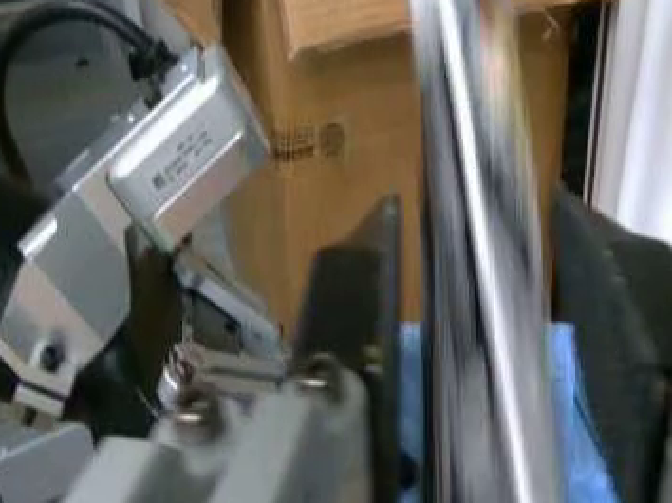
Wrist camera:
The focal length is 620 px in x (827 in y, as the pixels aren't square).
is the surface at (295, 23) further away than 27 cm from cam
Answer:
Yes.
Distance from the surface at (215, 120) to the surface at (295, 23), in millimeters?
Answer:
325 mm.
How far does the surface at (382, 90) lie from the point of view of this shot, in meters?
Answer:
0.60 m.
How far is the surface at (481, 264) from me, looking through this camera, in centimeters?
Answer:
11 cm.
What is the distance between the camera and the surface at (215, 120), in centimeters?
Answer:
18 cm.
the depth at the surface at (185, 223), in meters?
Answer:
0.19 m.
